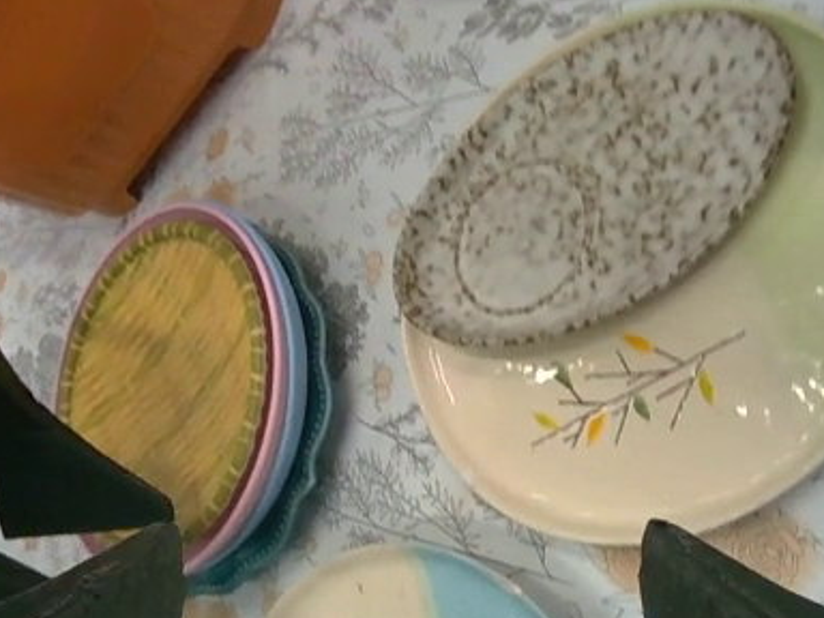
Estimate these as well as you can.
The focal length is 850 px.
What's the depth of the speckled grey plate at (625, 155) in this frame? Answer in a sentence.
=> The speckled grey plate at (625, 155) lies at roughly 32.6 cm from the camera.
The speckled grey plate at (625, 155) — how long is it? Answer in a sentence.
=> The longest visible dimension of the speckled grey plate at (625, 155) is 17.2 cm.
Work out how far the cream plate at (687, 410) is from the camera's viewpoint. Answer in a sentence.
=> The distance from the camera to the cream plate at (687, 410) comes out to 30.6 cm.
